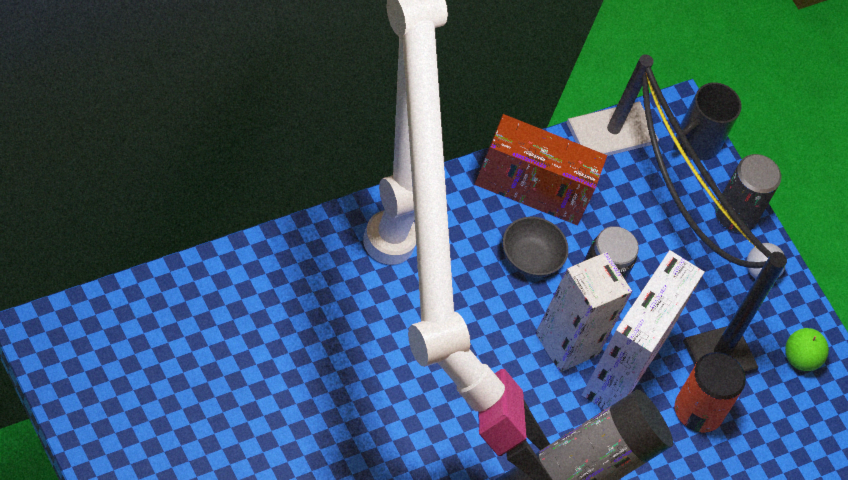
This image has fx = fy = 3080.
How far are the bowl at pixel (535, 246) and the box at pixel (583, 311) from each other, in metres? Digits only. 0.25
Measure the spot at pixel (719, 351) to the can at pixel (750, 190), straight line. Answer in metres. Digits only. 0.24
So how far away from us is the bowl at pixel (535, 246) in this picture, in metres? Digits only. 4.44
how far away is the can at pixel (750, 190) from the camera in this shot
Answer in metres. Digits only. 4.43
